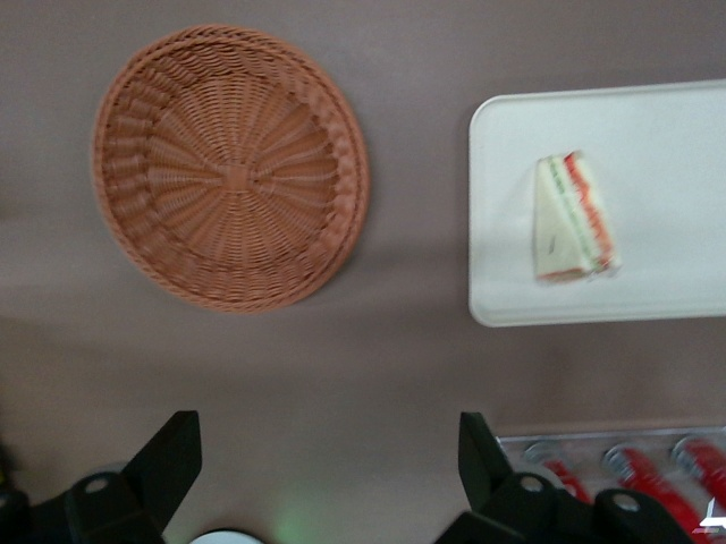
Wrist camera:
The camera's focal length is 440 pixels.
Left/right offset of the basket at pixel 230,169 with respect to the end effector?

139 mm left

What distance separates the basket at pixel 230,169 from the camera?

496 mm

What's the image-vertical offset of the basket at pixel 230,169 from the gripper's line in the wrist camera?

118 mm up

